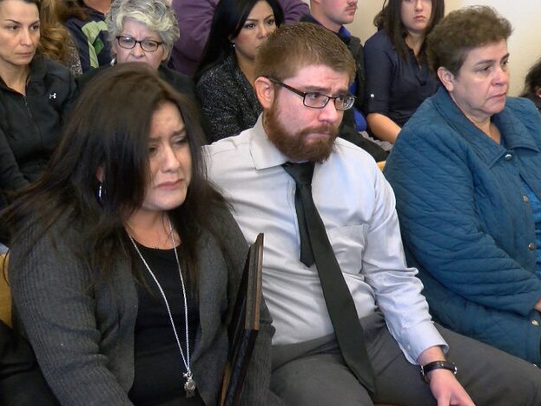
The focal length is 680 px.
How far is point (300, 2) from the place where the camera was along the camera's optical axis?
327cm

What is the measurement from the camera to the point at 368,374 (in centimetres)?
151

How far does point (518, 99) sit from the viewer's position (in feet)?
6.79

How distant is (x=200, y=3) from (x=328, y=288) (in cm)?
184

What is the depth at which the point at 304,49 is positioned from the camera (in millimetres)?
1547

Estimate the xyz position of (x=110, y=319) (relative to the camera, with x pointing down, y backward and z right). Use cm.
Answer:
(21, -121, -29)

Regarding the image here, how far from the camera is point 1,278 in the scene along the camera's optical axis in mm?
1430

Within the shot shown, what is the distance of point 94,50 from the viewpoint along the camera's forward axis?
9.55 feet

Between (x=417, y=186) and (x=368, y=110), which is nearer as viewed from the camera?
(x=417, y=186)

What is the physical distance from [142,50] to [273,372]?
4.58ft

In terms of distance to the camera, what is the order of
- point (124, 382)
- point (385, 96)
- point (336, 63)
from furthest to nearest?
1. point (385, 96)
2. point (336, 63)
3. point (124, 382)

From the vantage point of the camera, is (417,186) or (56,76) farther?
(56,76)

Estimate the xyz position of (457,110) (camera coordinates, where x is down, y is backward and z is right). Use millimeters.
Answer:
(-252, -1857, 510)

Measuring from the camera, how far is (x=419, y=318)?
5.20 ft

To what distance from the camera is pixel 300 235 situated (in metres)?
1.55

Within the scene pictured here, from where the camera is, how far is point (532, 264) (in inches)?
71.6

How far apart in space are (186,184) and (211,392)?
1.33ft

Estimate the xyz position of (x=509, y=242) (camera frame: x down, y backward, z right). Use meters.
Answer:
(0.10, -1.78, 0.63)

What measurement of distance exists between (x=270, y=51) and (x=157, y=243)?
557mm

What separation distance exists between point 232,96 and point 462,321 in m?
1.10

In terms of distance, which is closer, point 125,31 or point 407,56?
point 125,31

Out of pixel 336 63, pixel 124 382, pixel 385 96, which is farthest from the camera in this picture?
pixel 385 96

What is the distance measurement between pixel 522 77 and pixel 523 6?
0.33m
